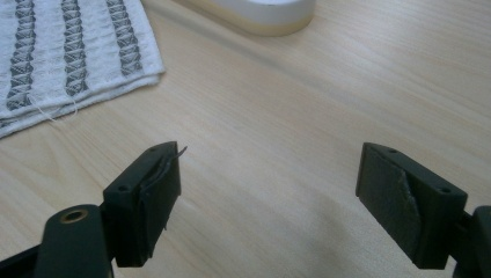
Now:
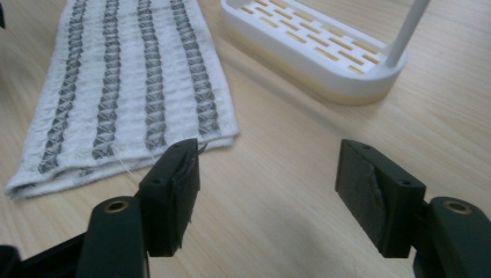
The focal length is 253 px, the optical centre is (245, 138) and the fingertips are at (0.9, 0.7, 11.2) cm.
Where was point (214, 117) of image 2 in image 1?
[137, 59]
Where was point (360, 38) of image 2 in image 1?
out of view
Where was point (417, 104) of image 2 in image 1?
[335, 29]
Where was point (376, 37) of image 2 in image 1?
out of view
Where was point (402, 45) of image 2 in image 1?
out of view
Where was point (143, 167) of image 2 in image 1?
[65, 113]
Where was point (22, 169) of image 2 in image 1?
out of view
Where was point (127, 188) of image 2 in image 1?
[51, 135]
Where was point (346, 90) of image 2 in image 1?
[265, 19]
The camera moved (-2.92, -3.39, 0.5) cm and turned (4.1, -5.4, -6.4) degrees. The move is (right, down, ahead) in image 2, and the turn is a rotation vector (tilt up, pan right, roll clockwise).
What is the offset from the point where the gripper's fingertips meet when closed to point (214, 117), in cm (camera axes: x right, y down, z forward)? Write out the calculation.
Same point in image 1: (137, 59)
Lens distortion: small
Corrected for the turn = (137, 59) rotated by (-4.1, 5.4, 6.4) degrees = (174, 71)
Parallax in y = 71 − 117 = -46 px
Pixels from centre = 71 − 138 = -67 px
Depth = (focal length × move down − pixels from centre × move ahead) / parallax = (253 × (-3.39) − (-67) × 0.5) / (-46) = (-857.67 − (-33.5)) / (-46) = -824.17 / (-46) = 17.9 cm
Right of the camera = (x − centre x) × depth / focal length = (214 − 245) × 17.9 / 253 = -2.2 cm
Down from the camera = (y − centre y) × depth / focal length = (117 − 138) × 17.9 / 253 = -1.5 cm
Offset = (right, down, depth) − fingertips = (-2.2, -1.5, 17.9) − (0.9, 0.7, 11.2) = (-3.1, -2.2, 6.7) cm
Between the fingers? no
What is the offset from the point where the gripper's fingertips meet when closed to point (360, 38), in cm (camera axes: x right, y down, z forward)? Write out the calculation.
Same point in image 1: out of view, so can't triangulate
Depth by eye ≈ 19.9 cm
Right of the camera ≈ 9.2 cm
Down from the camera ≈ -8.0 cm
Offset = (right, down, depth) − fingertips = (9.2, -8.0, 19.9) − (0.9, 0.7, 11.2) = (8.3, -8.7, 8.7) cm
Between the fingers? no
